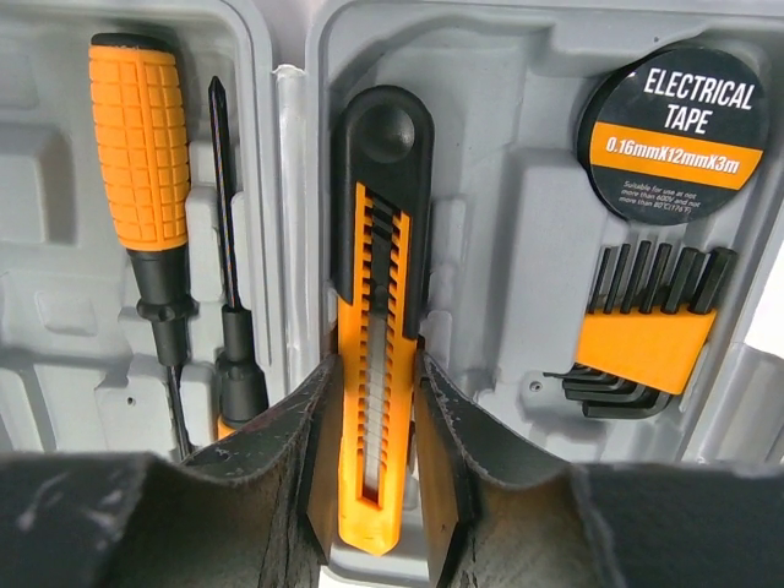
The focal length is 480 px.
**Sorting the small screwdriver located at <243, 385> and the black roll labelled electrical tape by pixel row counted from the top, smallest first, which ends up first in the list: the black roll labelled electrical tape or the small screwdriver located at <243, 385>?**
the black roll labelled electrical tape

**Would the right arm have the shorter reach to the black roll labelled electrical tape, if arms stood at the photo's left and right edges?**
yes

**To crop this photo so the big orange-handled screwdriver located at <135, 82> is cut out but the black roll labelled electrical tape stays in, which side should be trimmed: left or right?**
left

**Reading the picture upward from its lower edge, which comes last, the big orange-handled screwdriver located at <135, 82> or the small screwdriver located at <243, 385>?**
the big orange-handled screwdriver

